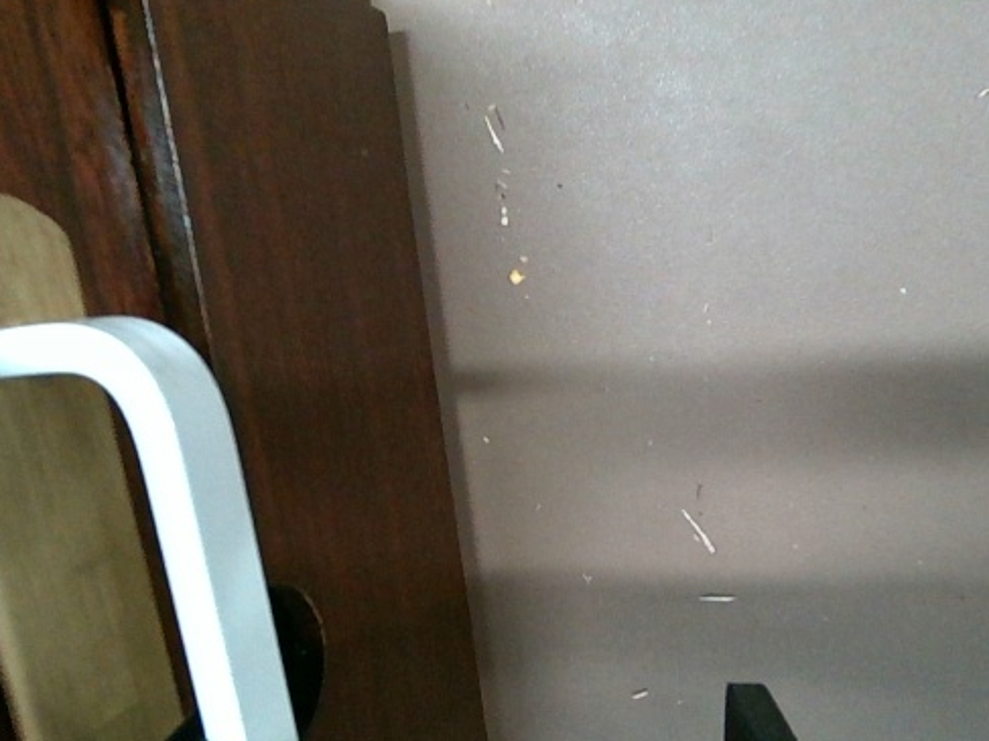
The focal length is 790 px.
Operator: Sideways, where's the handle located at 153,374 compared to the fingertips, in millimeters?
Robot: left 48 mm
